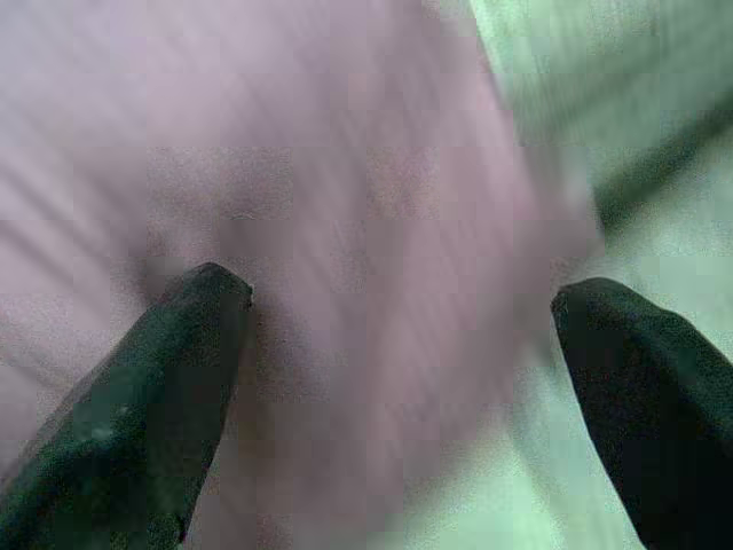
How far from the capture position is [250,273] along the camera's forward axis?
0.344ft

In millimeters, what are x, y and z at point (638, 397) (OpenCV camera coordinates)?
(42, 20, 72)

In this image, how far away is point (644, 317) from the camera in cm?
7.4

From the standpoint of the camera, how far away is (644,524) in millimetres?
72

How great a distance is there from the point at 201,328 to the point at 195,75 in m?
0.051

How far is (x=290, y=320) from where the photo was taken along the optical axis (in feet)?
0.371

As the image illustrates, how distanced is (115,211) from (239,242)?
0.025 meters

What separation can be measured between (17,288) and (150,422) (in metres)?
0.049

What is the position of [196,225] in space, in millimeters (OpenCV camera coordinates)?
(-35, -9, 96)

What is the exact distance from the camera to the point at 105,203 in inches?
3.54

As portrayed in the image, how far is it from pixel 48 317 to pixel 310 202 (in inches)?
2.27

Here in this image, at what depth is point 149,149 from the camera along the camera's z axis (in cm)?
9.1

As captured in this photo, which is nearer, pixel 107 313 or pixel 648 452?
pixel 648 452

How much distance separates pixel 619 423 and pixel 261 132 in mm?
88

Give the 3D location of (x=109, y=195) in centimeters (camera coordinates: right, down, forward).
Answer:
(-5.0, -1.4, 9.0)

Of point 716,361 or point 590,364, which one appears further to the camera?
point 590,364

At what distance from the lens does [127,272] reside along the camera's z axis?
0.092 metres

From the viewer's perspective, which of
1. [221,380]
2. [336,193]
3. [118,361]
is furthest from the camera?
[336,193]

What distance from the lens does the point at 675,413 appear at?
64 mm

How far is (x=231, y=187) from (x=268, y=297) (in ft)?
0.087

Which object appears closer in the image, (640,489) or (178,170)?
(640,489)

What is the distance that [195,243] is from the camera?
3.80 inches

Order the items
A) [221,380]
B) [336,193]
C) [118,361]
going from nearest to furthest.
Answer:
1. [118,361]
2. [221,380]
3. [336,193]
